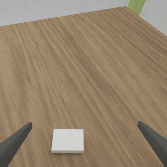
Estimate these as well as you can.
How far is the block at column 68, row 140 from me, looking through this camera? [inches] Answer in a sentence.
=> Relative to the camera, the block at column 68, row 140 sits at a depth of 8.6 inches.
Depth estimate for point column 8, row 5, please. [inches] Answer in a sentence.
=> Measured from the camera, point column 8, row 5 is 82.4 inches away.
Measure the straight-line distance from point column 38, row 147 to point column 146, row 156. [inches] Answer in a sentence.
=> Point column 38, row 147 and point column 146, row 156 sit about 7.6 inches from each other.
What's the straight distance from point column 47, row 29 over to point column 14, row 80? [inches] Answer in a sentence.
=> Measured point to point, point column 47, row 29 and point column 14, row 80 are 8.5 inches apart.
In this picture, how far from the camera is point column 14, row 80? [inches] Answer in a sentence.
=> Measured from the camera, point column 14, row 80 is 12.0 inches away.
